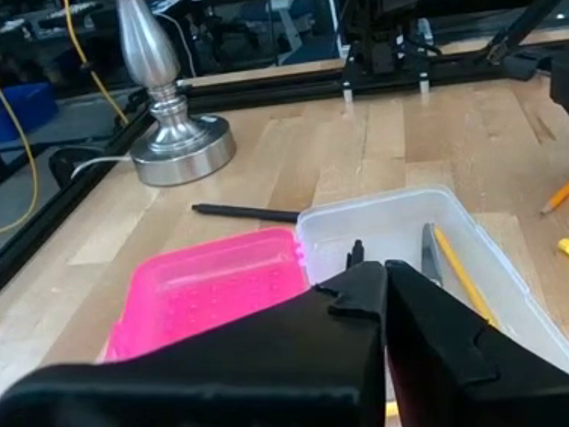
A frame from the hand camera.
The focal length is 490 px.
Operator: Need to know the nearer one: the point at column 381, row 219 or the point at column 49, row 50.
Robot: The point at column 381, row 219
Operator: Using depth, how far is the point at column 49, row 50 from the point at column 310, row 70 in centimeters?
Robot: 182.4cm
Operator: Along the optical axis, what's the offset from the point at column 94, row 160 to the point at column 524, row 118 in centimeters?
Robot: -10.6cm
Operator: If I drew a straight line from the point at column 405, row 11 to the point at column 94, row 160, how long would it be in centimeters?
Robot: 45.5cm
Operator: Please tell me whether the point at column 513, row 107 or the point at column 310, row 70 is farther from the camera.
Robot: The point at column 310, row 70
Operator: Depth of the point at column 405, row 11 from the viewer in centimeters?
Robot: 63.0cm
